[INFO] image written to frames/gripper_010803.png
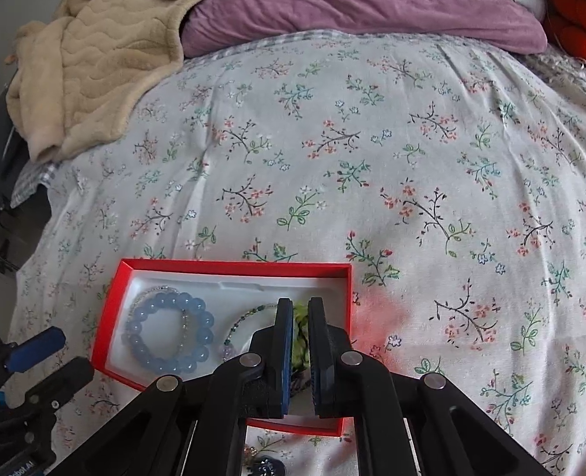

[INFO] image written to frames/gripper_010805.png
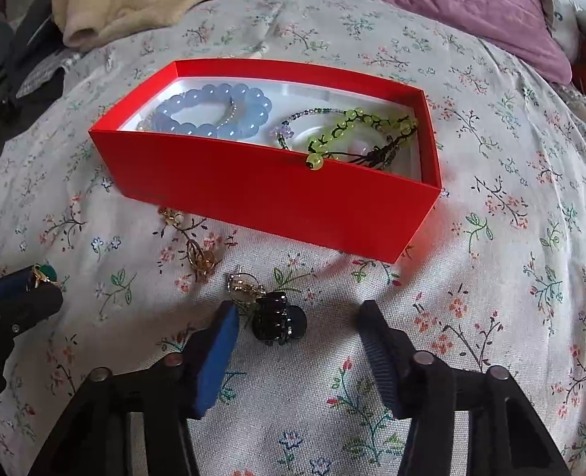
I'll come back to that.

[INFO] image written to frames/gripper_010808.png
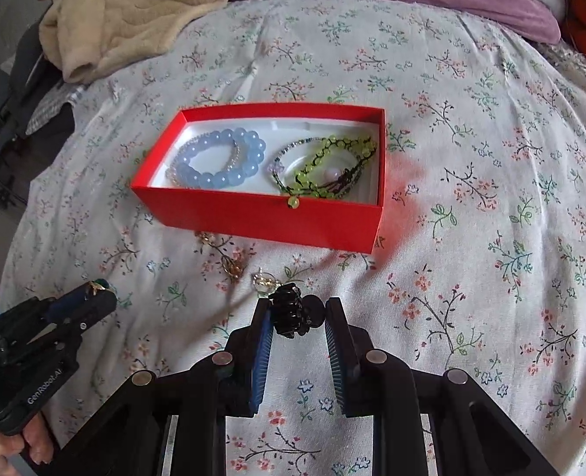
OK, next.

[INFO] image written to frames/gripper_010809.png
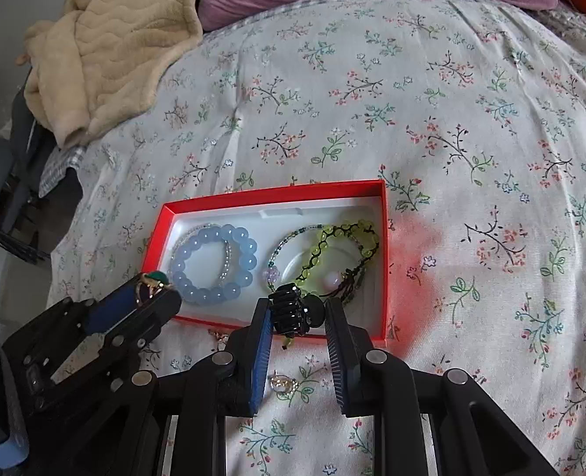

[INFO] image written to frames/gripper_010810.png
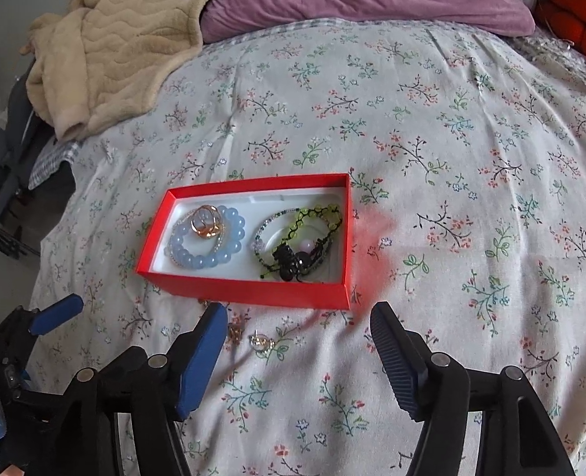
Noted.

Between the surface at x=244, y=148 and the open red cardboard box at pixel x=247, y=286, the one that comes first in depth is the open red cardboard box at pixel x=247, y=286.
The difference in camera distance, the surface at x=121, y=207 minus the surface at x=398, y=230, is 12.3cm.
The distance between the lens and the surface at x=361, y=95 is 30.6cm.
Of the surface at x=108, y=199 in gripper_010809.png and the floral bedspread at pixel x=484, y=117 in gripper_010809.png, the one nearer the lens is the floral bedspread at pixel x=484, y=117 in gripper_010809.png.
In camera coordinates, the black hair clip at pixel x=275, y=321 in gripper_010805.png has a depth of 11.1cm.
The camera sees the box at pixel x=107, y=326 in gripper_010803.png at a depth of 16.3cm.
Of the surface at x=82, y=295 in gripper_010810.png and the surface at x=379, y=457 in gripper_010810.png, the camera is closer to the surface at x=379, y=457 in gripper_010810.png.
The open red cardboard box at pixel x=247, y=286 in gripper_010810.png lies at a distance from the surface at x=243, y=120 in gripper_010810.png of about 25.8cm.
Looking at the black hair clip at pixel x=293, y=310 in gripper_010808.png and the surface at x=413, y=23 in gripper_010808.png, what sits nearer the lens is the black hair clip at pixel x=293, y=310 in gripper_010808.png.
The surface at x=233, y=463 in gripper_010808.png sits 12.9cm from the camera.
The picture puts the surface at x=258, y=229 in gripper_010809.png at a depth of 19.2cm.
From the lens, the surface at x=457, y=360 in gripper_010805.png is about 10.2cm away.
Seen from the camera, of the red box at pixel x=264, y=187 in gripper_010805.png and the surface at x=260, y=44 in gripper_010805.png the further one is the surface at x=260, y=44 in gripper_010805.png.
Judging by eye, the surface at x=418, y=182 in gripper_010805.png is 8.8cm from the camera.
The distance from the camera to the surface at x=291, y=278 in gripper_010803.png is 16.3cm.
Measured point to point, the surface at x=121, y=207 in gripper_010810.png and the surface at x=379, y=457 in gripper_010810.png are 43.2cm apart.
